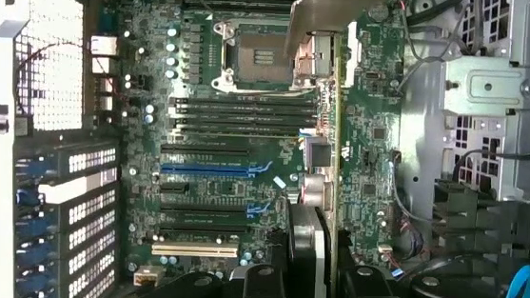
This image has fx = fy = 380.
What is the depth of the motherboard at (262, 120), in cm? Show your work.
Real size ≈ 28.4 cm
Endpoints: (119, 120), (399, 120)
Apparent size = 399 - 119 = 280 px
Depth = focal length * real size / apparent size = 380 * 28.4 / 280 = 38.5 cm
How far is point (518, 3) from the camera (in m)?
0.306
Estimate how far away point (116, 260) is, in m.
0.379
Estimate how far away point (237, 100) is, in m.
0.377
